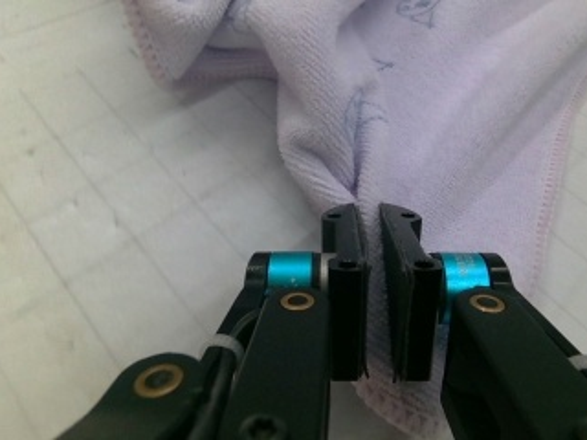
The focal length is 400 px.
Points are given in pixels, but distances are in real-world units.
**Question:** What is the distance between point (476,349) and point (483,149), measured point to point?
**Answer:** about 3.3 inches

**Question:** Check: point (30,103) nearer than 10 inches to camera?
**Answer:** yes

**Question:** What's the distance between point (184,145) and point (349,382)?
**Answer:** about 3.6 inches

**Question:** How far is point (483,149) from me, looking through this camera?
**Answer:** about 4.9 inches

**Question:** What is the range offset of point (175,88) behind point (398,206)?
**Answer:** about 1.9 inches

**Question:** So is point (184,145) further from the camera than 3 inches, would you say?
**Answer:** yes

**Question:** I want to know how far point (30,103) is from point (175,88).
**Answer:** about 1.8 inches

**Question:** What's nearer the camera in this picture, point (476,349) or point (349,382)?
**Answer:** point (476,349)

